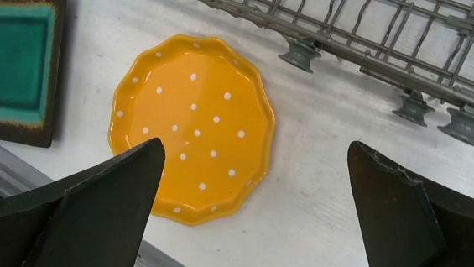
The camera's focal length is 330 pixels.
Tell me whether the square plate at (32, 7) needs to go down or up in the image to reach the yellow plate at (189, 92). down
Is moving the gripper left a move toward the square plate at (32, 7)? yes
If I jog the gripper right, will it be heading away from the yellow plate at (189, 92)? yes
